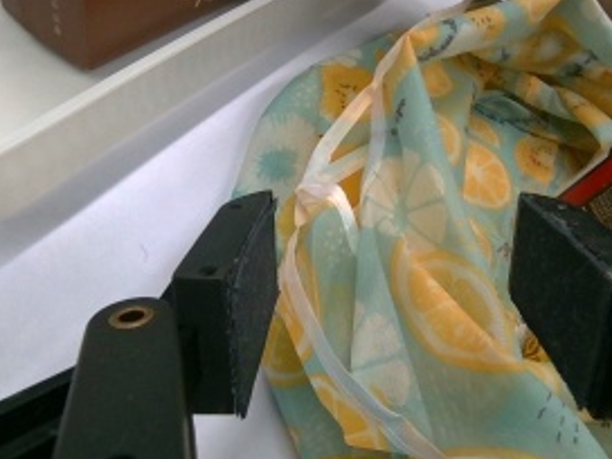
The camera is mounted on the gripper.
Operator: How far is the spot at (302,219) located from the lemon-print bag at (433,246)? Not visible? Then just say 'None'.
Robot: 41mm
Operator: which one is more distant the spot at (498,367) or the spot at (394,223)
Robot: the spot at (394,223)
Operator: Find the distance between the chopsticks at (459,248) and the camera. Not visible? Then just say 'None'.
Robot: None
